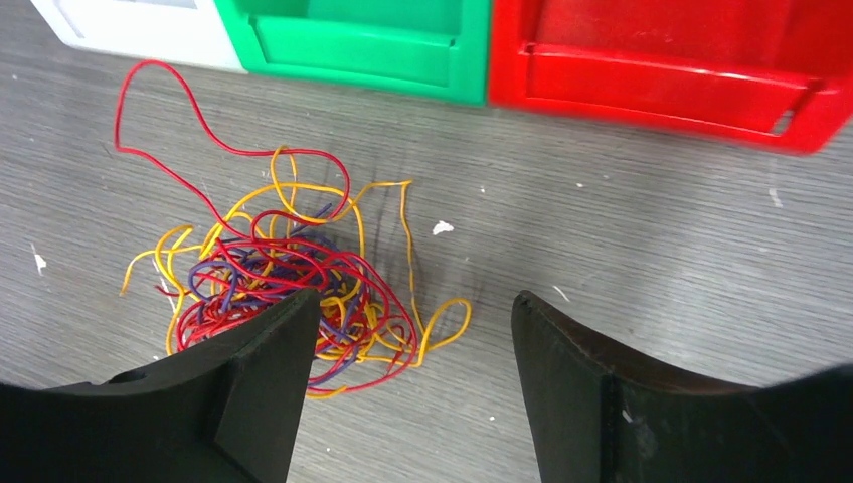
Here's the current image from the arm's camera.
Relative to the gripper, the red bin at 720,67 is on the right.
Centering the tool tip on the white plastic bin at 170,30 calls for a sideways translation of 11.9 cm to the left.
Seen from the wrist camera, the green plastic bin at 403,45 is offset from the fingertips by 0.4 cm to the left.
